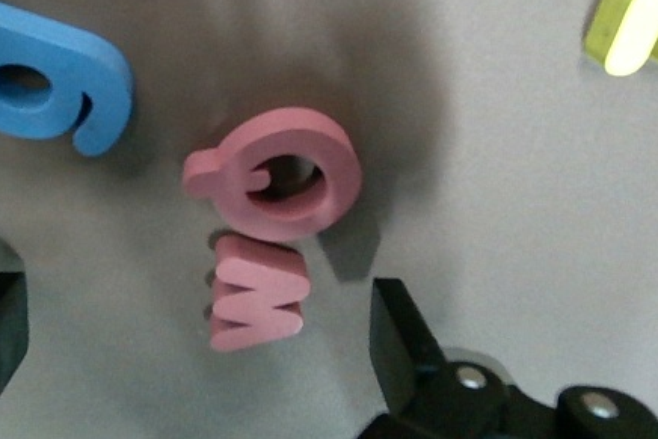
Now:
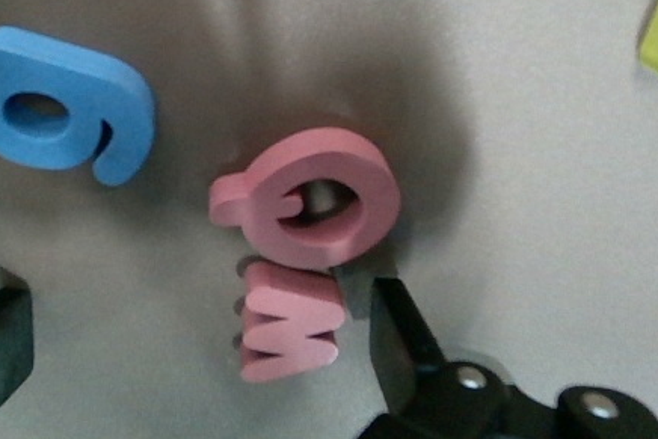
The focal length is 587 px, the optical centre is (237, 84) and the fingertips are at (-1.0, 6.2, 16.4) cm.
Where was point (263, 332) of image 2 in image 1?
[232, 302]
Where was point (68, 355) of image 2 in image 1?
[51, 322]
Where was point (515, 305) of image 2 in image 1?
[471, 282]
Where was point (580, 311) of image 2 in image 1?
[532, 290]
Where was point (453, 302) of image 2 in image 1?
[413, 278]
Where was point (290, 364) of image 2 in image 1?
[257, 334]
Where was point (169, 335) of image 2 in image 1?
[144, 304]
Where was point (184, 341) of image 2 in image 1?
[158, 310]
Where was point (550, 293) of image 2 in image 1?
[503, 271]
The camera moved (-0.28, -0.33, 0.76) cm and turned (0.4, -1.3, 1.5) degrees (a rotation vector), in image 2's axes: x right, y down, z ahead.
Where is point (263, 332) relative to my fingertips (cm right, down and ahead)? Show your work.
Match in image 1: (232, 302)
Lens distortion: small
Corrected for the turn = (232, 302) rotated by (-0.4, 1.3, -1.5) degrees = (251, 307)
Parallax in y = 307 − 332 = -25 px
Pixels from centre = 307 − 84 = 223 px
Depth = (focal length × move down − pixels from centre × move ahead) / parallax = (587 × (-0.33) − 223 × 0.76) / (-25) = (-193.71 − 169.48) / (-25) = -363.19 / (-25) = 14.5 cm
Right of the camera = (x − centre x) × depth / focal length = (263 − 237) × 14.5 / 587 = 0.6 cm
Down from the camera = (y − centre y) × depth / focal length = (332 − 84) × 14.5 / 587 = 6.1 cm
Offset = (right, down, depth) − fingertips = (0.6, 6.1, 14.5) − (-1.0, 6.2, 16.4) = (1.6, -0.1, -1.9) cm
Is that point where the fingertips would close? yes
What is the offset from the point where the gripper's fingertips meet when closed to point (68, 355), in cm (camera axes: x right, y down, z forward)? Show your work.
Match in image 1: (51, 322)
Lens distortion: small
Corrected for the turn = (51, 322) rotated by (-0.4, 1.3, -1.5) degrees = (71, 330)
Parallax in y = 330 − 355 = -25 px
Pixels from centre = 330 − 84 = 246 px
Depth = (focal length × move down − pixels from centre × move ahead) / parallax = (587 × (-0.33) − 246 × 0.76) / (-25) = (-193.71 − 186.96) / (-25) = -380.67 / (-25) = 15.2 cm
Right of the camera = (x − centre x) × depth / focal length = (68 − 237) × 15.2 / 587 = -4.4 cm
Down from the camera = (y − centre y) × depth / focal length = (355 − 84) × 15.2 / 587 = 7.0 cm
Offset = (right, down, depth) − fingertips = (-4.4, 7.0, 15.2) − (-1.0, 6.2, 16.4) = (-3.4, 0.8, -1.2) cm
Is that point where the fingertips would close? maybe
